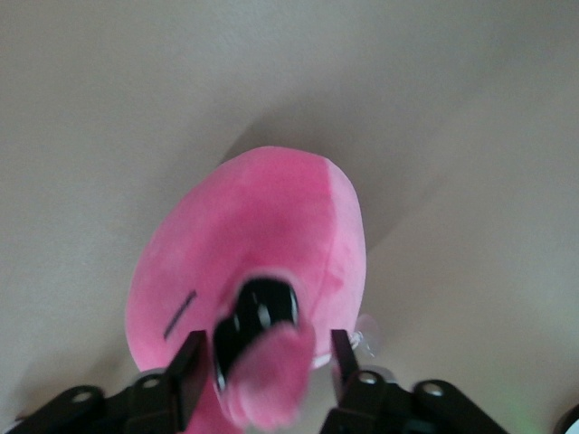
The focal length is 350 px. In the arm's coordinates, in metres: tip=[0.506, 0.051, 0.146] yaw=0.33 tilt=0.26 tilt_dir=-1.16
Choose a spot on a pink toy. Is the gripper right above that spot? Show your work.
Pink toy: at (263, 227)
Going straight down, the gripper lands at: (268, 345)
Offset right in the image ≈ -0.001 m
Offset up in the image ≈ 0.047 m
Image right, in the arm's axes = (cos(yaw), sin(yaw)) = (cos(0.33), sin(0.33)) = (0.946, 0.324)
Image up, in the arm's axes = (-sin(yaw), cos(yaw)) = (-0.324, 0.946)
Move = offset right × image right + offset up × image up = -0.001 × (0.946, 0.324) + 0.047 × (-0.324, 0.946) = (-0.016, 0.044) m
Target = tip + move = (0.506, 0.051) + (-0.016, 0.044) = (0.490, 0.095) m
Distance to move = √((-0.016)² + 0.044²) = 0.047 m
Lined up (within 0.02 m)? 0.047 ≥ 0.02, so no
